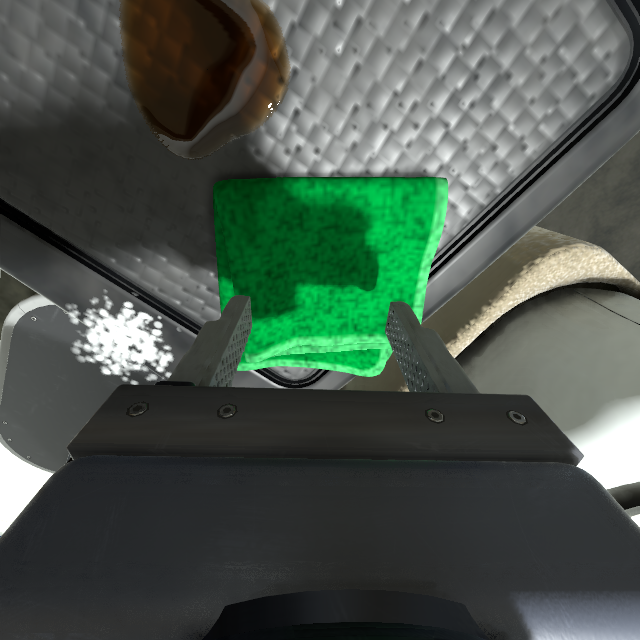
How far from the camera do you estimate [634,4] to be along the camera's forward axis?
0.148 metres

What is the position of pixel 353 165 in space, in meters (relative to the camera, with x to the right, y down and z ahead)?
(0.021, -0.095, 0.178)

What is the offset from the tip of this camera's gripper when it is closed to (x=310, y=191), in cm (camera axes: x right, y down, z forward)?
(-0.6, -7.1, 0.4)

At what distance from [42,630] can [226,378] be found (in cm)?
7.8

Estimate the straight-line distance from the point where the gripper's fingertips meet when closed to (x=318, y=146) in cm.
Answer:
10.0

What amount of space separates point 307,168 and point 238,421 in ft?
0.531

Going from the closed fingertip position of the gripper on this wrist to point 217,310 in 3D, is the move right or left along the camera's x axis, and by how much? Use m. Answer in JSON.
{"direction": "left", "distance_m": 0.079}

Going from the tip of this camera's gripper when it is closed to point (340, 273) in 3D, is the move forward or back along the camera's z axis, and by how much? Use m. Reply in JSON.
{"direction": "forward", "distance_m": 0.034}

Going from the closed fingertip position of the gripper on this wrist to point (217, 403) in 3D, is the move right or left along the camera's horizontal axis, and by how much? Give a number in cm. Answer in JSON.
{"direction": "left", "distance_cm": 2.5}

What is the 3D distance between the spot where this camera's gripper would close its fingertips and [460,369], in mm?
79

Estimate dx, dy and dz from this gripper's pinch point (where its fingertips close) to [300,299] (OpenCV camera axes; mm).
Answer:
(-14, -11, 43)

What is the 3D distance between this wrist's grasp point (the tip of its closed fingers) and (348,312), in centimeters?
5.3

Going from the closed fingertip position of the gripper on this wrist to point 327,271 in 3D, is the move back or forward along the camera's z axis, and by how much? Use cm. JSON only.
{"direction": "forward", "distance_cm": 3.3}

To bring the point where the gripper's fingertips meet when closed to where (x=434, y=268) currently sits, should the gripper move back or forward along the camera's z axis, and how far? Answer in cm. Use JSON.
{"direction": "forward", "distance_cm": 5.2}

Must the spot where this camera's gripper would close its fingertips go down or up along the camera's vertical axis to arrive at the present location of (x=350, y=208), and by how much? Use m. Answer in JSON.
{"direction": "up", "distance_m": 0.063}

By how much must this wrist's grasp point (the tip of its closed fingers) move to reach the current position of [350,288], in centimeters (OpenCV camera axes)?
(2.1, -1.9, 4.0)

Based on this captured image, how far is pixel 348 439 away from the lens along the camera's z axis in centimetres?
6.4

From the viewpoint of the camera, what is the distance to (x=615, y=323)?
1.045 feet

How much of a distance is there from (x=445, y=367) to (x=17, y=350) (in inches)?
25.15

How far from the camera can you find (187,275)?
0.210 meters
